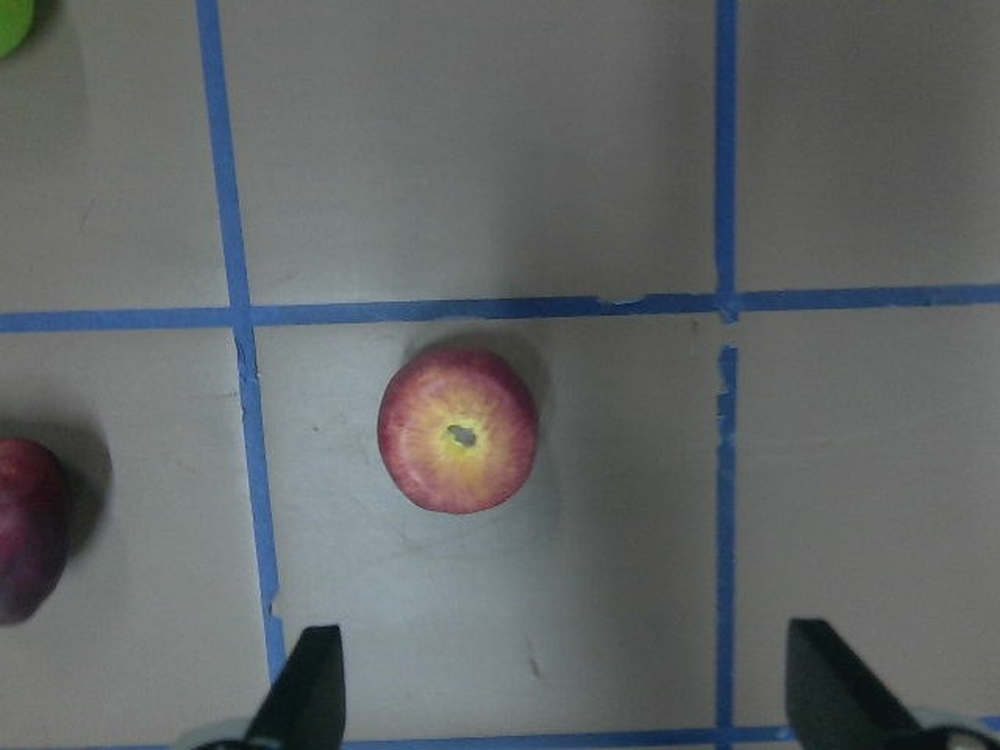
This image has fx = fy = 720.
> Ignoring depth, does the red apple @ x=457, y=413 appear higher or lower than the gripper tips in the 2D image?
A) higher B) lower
A) higher
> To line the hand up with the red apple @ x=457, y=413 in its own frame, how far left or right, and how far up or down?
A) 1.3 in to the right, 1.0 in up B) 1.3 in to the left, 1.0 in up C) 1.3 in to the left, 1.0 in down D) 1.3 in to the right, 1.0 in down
B) 1.3 in to the left, 1.0 in up
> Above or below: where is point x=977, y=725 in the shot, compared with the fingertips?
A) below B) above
A) below
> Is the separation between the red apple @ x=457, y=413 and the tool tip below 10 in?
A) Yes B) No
A) Yes
